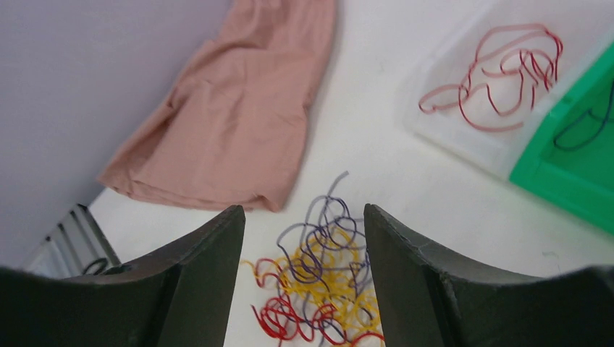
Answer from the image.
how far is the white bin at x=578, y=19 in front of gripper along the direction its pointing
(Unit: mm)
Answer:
278
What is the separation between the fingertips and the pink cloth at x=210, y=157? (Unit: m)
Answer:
0.360
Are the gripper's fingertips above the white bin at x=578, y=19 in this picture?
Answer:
no
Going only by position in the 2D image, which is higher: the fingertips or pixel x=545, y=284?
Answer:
the fingertips
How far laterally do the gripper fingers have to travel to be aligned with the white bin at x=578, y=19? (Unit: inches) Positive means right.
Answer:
12.3
